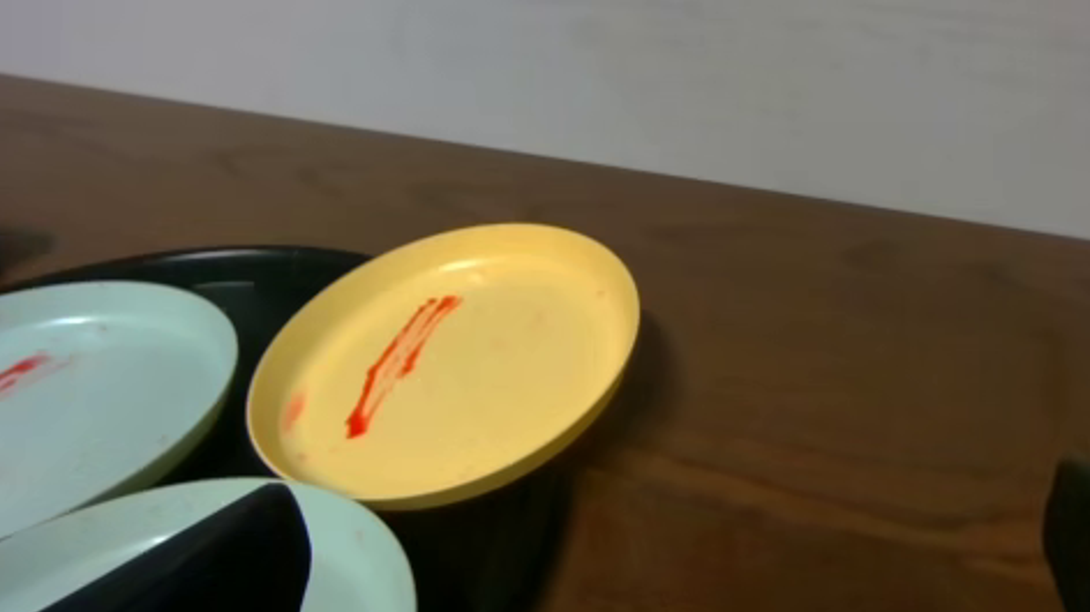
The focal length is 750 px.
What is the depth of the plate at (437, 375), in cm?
32.9
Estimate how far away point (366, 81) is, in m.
0.67
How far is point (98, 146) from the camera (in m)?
0.64
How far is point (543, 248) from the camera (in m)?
0.41
